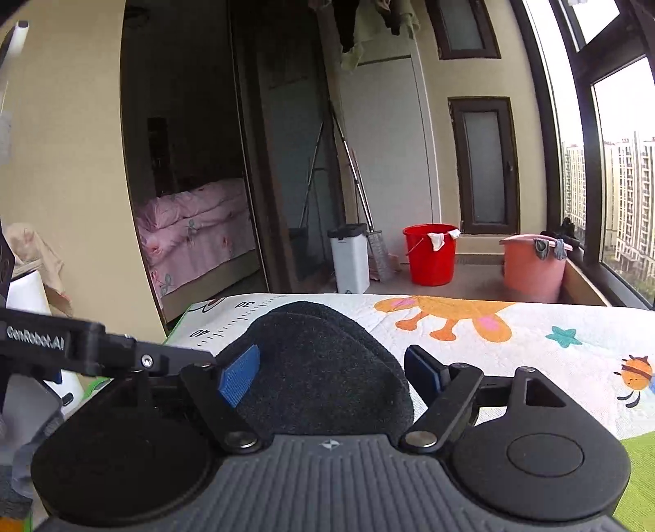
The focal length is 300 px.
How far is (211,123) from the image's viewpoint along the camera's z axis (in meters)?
2.14

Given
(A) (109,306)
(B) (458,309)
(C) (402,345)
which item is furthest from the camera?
(A) (109,306)

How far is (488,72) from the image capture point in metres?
1.52

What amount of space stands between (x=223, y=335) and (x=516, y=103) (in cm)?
218.8

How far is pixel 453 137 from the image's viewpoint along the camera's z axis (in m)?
1.81

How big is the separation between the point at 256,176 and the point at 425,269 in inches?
42.55

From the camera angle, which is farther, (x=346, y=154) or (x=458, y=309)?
(x=346, y=154)

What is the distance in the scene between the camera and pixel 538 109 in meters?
1.47

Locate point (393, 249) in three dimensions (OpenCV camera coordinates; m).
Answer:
(0.438, -0.189, 2.144)

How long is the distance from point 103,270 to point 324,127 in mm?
1853

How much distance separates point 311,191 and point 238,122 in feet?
2.99

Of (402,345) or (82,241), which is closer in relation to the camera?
(402,345)

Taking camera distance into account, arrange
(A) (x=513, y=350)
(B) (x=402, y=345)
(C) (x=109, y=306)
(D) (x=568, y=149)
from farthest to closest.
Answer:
(D) (x=568, y=149), (C) (x=109, y=306), (B) (x=402, y=345), (A) (x=513, y=350)

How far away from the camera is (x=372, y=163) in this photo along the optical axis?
80.09 inches

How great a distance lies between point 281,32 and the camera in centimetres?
162.9

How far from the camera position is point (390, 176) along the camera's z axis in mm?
2024

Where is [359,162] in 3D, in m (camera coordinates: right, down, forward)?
(0.199, -0.807, 2.060)

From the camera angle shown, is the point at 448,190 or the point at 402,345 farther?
the point at 448,190

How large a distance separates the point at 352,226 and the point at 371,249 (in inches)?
8.74

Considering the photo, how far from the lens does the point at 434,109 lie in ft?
5.85

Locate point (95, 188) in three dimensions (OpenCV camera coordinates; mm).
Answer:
(-585, -219, 564)

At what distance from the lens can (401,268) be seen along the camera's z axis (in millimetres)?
2105

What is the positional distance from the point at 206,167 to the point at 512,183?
7.632 ft
